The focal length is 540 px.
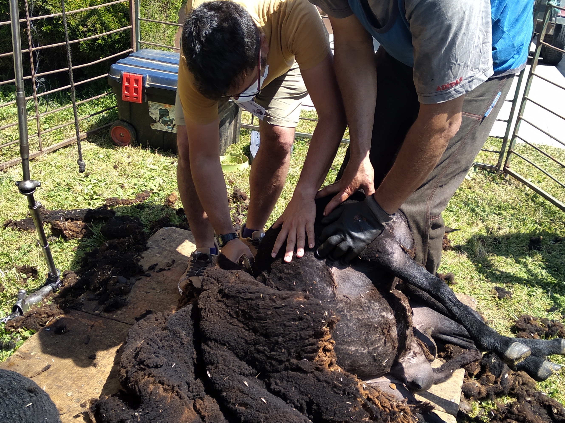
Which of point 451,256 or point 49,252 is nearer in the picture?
point 49,252

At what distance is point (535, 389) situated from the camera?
2.92 meters

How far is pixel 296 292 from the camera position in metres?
2.10

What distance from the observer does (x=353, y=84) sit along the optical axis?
2.42 meters

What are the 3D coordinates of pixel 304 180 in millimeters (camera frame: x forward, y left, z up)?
(2426, -100, 142)

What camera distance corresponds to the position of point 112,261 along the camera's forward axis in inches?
141

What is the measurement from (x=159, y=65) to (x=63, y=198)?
165cm

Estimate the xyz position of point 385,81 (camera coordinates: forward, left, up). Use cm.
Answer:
(261, -50, 63)

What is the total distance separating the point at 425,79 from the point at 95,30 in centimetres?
539

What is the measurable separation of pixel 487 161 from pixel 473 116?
3.54 m

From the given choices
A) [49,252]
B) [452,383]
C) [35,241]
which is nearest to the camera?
[452,383]

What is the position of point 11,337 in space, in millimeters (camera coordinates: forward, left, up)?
(3076, 1516, -707)

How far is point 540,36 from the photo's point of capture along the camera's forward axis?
16.5 feet

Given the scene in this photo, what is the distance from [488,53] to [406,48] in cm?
37

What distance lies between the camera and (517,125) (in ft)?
17.8

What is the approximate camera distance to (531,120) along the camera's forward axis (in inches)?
272

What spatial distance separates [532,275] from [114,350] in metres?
3.05

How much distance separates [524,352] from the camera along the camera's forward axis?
2.23 metres

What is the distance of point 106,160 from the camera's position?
5.32 meters

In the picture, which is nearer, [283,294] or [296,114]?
[283,294]

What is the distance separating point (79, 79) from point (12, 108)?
0.97m

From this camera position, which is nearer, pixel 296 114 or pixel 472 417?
pixel 472 417

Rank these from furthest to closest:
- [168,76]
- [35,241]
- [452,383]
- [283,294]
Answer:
[168,76] → [35,241] → [452,383] → [283,294]
